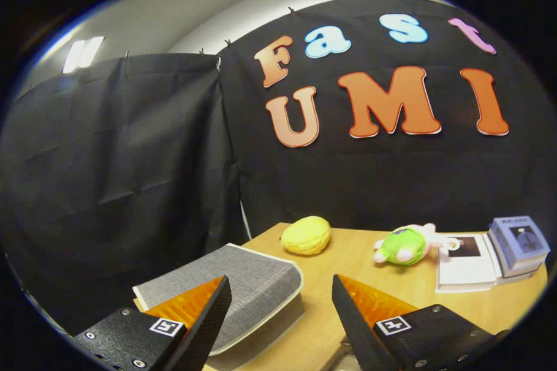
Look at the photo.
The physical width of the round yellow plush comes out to 15.2 centimeters.
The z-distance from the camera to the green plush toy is 38.8 centimeters.
